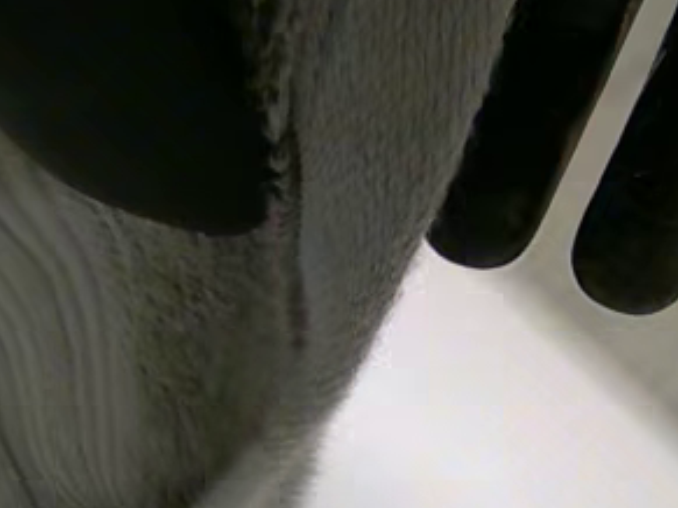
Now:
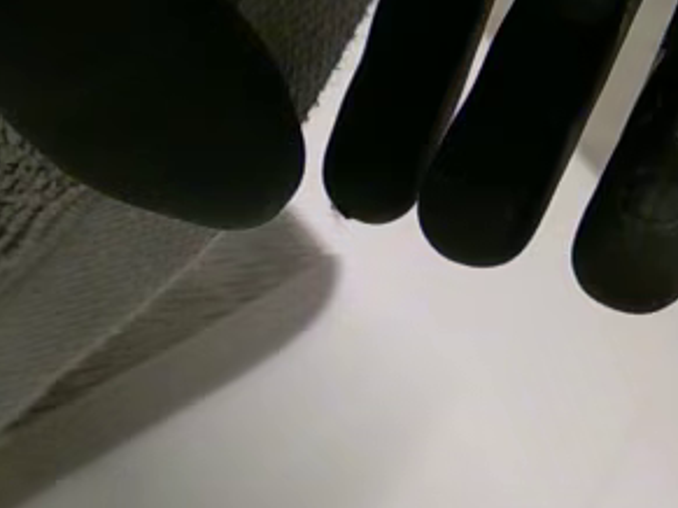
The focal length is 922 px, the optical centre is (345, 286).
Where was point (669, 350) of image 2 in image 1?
out of view
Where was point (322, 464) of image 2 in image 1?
out of view
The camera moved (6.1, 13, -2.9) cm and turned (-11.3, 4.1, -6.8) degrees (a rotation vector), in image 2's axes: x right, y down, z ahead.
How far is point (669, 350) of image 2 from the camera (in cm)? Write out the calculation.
In image 1: out of view, so can't triangulate
Estimated depth: about 57.8 cm
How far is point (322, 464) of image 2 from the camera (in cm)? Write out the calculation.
In image 1: out of view, so can't triangulate
Estimated depth: about 31.2 cm
